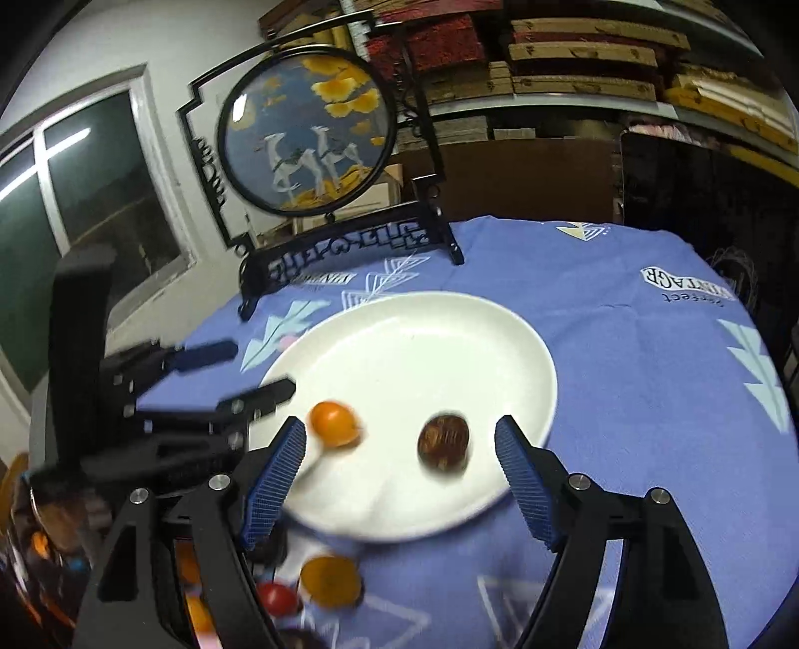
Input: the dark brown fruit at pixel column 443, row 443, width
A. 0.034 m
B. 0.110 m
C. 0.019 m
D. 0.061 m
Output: A. 0.034 m
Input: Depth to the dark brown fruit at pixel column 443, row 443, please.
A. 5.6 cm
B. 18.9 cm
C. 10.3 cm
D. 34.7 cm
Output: B. 18.9 cm
